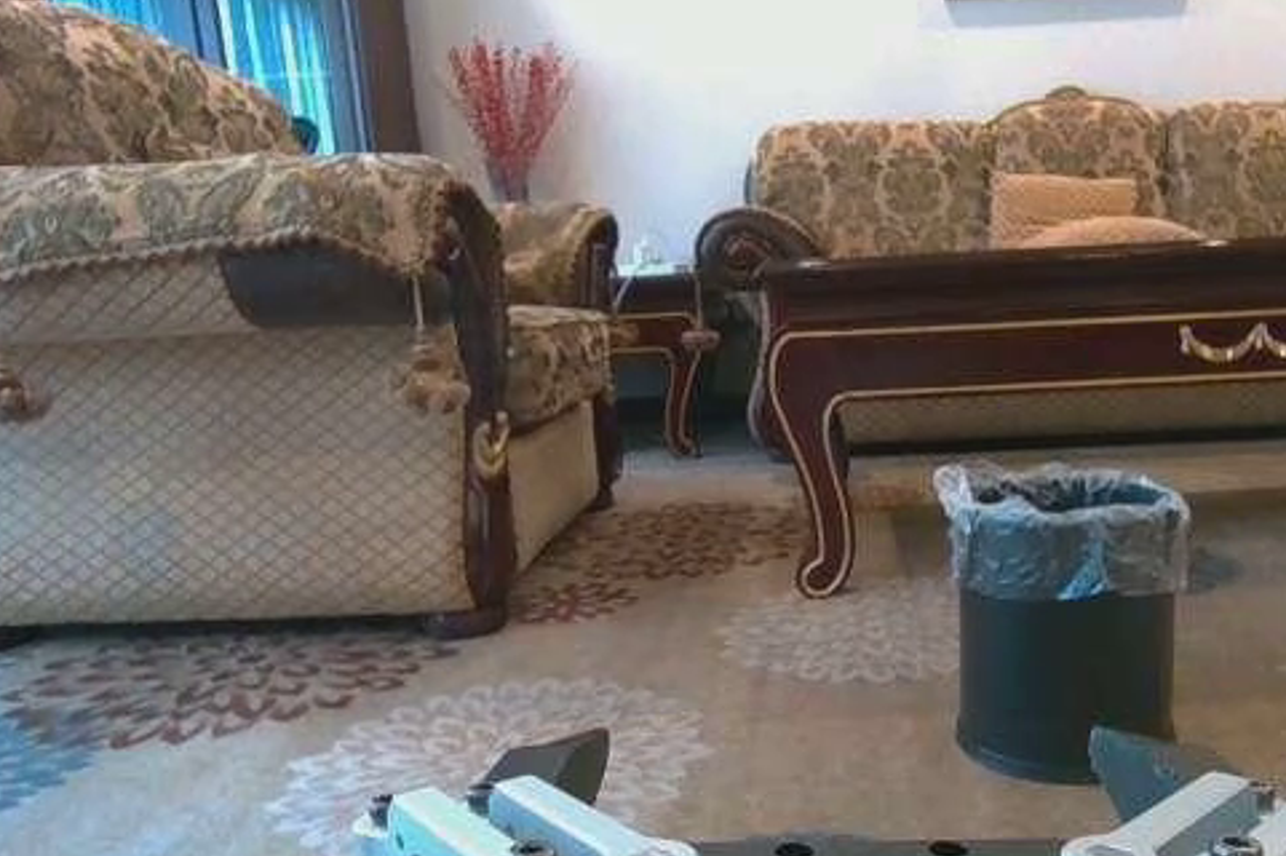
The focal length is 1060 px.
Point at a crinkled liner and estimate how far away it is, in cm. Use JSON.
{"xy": [1052, 533], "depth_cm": 97.0}
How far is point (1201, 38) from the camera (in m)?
3.441
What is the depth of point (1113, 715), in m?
1.011
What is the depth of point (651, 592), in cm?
173.2
